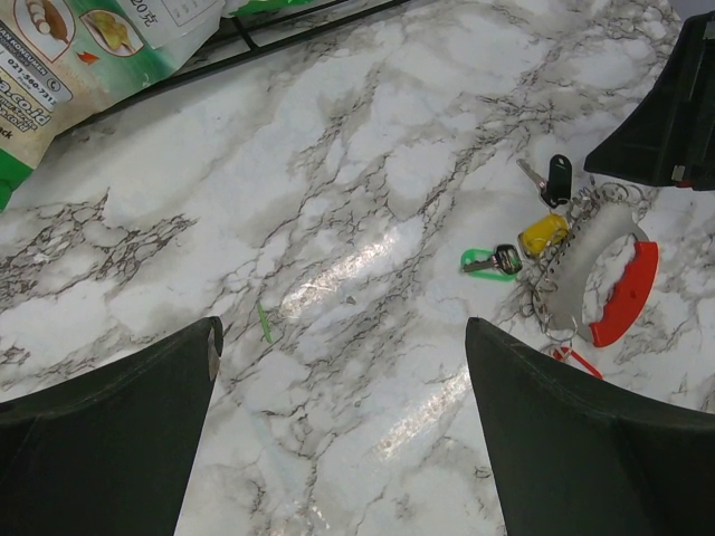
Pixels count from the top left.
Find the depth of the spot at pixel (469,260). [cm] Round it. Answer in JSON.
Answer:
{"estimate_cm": 34}
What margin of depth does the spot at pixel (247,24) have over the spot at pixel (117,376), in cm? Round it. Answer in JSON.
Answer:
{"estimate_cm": 23}
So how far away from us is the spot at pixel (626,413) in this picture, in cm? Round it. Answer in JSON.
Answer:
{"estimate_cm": 7}
